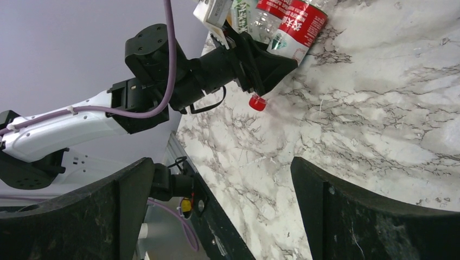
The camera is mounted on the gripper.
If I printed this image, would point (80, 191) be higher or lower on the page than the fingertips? lower
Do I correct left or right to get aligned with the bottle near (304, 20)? right
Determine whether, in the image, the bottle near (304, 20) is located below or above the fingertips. above
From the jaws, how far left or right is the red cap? 59 mm right
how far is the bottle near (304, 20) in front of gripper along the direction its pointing ~286 mm
